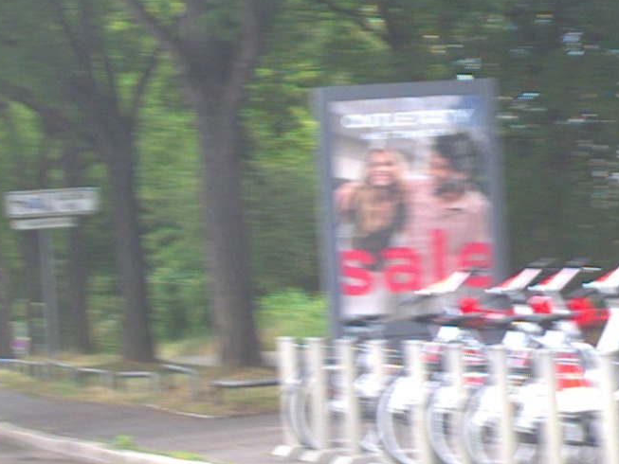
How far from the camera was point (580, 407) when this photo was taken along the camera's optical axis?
1555cm

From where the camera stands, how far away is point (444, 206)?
25.1 metres

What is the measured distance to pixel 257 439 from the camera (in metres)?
24.2

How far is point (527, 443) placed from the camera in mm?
16188

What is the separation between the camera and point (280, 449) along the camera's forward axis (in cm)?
2256

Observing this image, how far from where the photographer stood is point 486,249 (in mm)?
25097

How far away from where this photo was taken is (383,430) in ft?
63.8

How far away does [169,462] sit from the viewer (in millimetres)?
23317

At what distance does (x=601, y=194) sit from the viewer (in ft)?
146

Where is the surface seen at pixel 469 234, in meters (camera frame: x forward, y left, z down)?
(25.09, -1.24, 0.02)
